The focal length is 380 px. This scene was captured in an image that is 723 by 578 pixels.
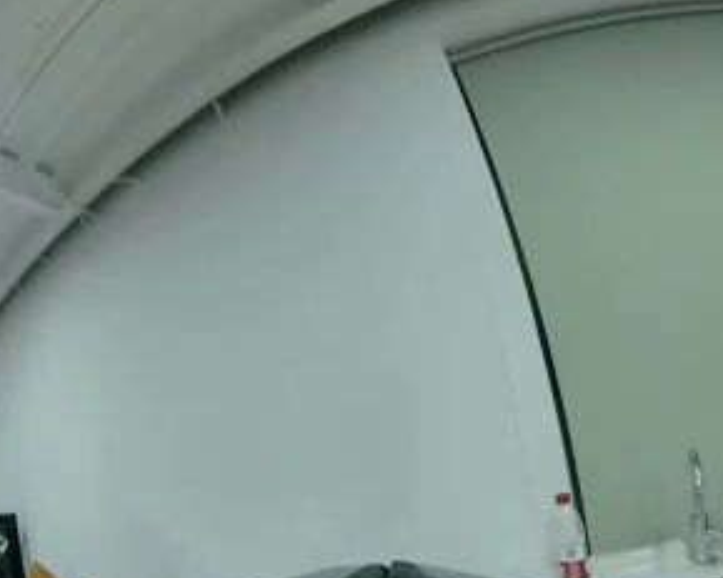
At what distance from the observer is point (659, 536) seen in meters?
0.739

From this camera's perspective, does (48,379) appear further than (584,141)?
Yes

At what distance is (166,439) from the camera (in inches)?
55.29

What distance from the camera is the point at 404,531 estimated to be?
2.889 ft

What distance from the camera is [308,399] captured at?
1.151 m

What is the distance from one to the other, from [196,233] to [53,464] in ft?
5.761

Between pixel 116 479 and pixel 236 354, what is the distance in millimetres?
989

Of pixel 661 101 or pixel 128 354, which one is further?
pixel 128 354

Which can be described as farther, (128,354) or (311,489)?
(128,354)

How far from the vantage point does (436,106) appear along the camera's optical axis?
131.8 centimetres

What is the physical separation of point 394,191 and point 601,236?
0.699 m

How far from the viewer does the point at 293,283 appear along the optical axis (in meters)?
1.327

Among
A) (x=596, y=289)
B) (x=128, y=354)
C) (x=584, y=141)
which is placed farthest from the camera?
(x=128, y=354)

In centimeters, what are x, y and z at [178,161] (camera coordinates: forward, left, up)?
(199.3, 98.4, 71.9)

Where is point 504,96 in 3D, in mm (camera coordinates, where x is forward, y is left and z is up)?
(1482, -568, 814)

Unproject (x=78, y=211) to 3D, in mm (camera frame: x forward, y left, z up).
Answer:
(2225, 1830, 576)

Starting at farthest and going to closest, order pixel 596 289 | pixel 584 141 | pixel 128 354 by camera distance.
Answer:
pixel 128 354 > pixel 584 141 > pixel 596 289

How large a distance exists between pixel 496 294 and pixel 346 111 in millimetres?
980

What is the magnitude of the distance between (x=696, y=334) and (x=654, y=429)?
327 millimetres

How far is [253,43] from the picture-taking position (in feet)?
5.477

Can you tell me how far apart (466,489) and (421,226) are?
0.775m

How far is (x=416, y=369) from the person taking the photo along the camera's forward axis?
1025 mm

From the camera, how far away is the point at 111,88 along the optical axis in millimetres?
1817
